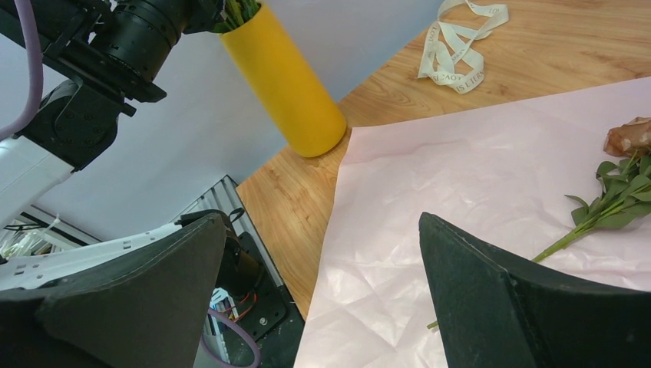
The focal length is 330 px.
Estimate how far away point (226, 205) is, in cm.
69.2
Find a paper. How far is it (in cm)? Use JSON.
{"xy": [482, 166], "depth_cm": 45.7}
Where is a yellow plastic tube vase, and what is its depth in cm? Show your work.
Position in the image: (272, 64)
Opposite edges: (245, 23), (329, 150)
Size in pixels = sqrt((329 - 245)^2 + (150 - 23)^2) = 152 px
True size ≈ 26.0 cm
Distance from the camera = focal length * true size / size in pixels = 330 * 26.0 / 152 = 56.4 cm
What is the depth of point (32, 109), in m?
0.272
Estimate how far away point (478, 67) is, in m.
0.556
